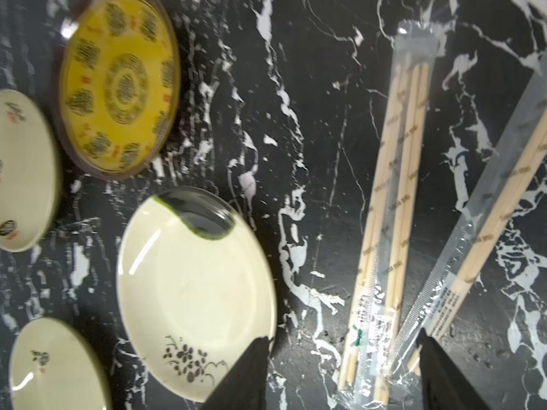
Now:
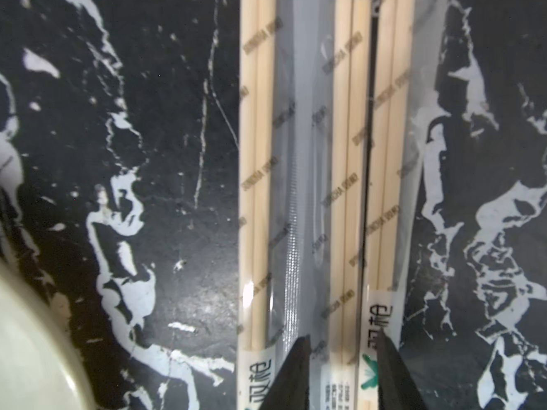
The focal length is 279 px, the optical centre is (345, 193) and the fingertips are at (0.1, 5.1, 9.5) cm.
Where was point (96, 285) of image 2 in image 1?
[278, 247]
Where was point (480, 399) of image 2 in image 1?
[511, 345]
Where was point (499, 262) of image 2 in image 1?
[511, 240]
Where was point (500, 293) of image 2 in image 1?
[515, 261]
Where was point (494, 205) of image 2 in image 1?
[503, 202]
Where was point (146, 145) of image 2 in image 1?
[310, 174]
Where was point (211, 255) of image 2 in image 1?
[336, 232]
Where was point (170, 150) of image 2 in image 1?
[320, 176]
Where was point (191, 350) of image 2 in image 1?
[321, 289]
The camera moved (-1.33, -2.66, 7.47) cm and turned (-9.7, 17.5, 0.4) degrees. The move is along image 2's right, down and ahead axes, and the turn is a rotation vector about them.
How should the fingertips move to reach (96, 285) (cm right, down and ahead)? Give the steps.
In image 1: (278, 247)
Lens distortion: small
Without the rotation = (278, 247) rotated by (9.7, -17.5, -0.4) degrees = (180, 203)
Shift in x = 180 - 96 = 84 px
Pixels from centre = 180 - 345 = -165 px
Depth = (focal length × move right - pixels from centre × move ahead) / shift = (279 × (-1.33) - (-165) × 7.47) / 84 = (-371.07 - (-1232.55)) / 84 = 861.48 / 84 = 10.3 cm
Right of the camera ≈ -9.2 cm
Down from the camera ≈ 3.1 cm
Offset = (right, down, depth) - fingertips = (-9.2, 3.1, 10.3) - (0.1, 5.1, 9.5) = (-9.3, -2.0, 0.8) cm
Between the fingers? no
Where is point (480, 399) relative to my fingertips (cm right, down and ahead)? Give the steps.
In image 1: (511, 345)
Lens distortion: small
Without the rotation = (511, 345) rotated by (9.7, -17.5, -0.4) degrees = (404, 274)
Shift in y = 274 - 399 = -125 px
Pixels from centre = 274 - 193 = 81 px
Depth = (focal length × move down - pixels from centre × move ahead) / shift = (279 × (-2.66) - 81 × 7.47) / (-125) = (-742.14 - 605.07) / (-125) = -1347.21 / (-125) = 10.8 cm
Right of the camera ≈ 5.3 cm
Down from the camera ≈ 7.5 cm
Offset = (right, down, depth) - fingertips = (5.3, 7.5, 10.8) - (0.1, 5.1, 9.5) = (5.2, 2.4, 1.3) cm
Between the fingers? no
